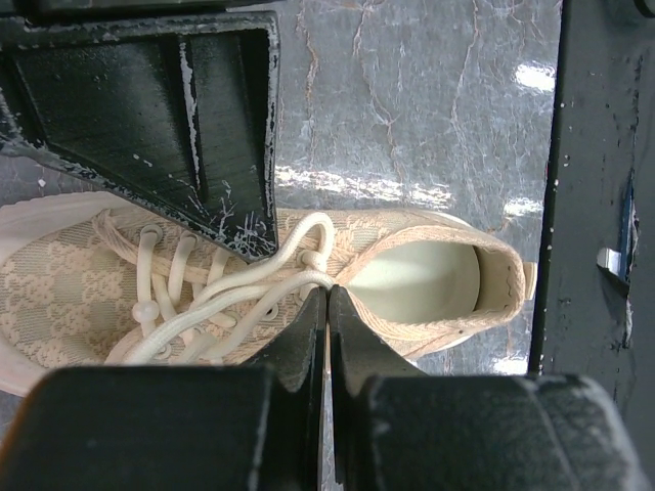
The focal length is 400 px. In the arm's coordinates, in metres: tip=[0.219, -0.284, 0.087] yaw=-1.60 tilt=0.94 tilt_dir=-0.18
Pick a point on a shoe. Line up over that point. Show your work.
Shoe: at (87, 258)
Going straight down, the gripper lands at: (302, 285)
Gap right in the image ~ -0.095 m
Gap up in the image ~ 0.016 m
Image right, in the arm's axes = (cos(yaw), sin(yaw)) = (cos(-1.60), sin(-1.60)) = (-0.029, -1.000)
Image up, in the arm's axes = (-sin(yaw), cos(yaw)) = (1.000, -0.029)
Move = gap right * image right + gap up * image up = -0.095 * (-0.029, -1.000) + 0.016 * (1.000, -0.029) = (0.019, 0.095) m
Target = tip + move = (0.219, -0.284) + (0.019, 0.095) = (0.238, -0.189) m
Distance to move = sqrt(0.019**2 + 0.095**2) = 0.097 m
Lined up before moving (within 0.02 m)? 0.097 >= 0.02, so no
